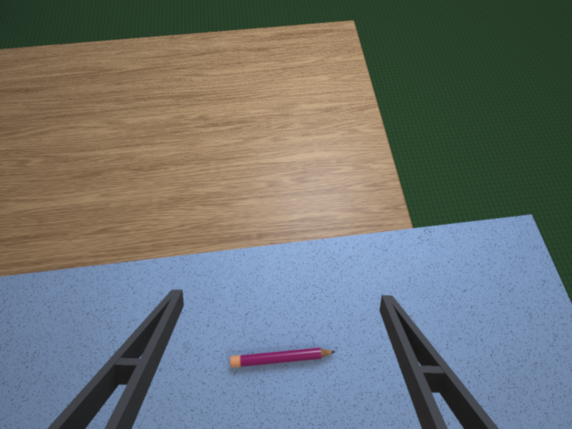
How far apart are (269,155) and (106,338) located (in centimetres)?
26.6

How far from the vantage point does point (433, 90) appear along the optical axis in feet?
4.927

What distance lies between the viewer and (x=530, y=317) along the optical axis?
0.368 m

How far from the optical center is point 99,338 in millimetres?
360

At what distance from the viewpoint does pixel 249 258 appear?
1.293 ft

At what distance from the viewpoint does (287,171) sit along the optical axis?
443mm

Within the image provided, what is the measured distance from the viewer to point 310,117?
0.478 m

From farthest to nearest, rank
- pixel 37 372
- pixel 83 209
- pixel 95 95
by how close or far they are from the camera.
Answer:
pixel 95 95
pixel 83 209
pixel 37 372

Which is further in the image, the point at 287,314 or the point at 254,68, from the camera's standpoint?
the point at 254,68

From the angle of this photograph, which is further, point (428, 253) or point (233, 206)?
point (233, 206)

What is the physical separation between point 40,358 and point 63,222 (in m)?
0.145

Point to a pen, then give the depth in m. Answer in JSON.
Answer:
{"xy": [279, 357], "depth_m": 0.343}

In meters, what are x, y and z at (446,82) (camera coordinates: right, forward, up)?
(0.665, 1.520, 0.547)

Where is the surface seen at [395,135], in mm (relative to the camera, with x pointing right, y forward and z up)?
(418, 1406, 302)

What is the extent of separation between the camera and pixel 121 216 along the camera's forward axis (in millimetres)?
418

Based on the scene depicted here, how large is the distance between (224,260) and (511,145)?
4.545 feet

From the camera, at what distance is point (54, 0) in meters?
1.736

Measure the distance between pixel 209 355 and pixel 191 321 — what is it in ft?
0.124
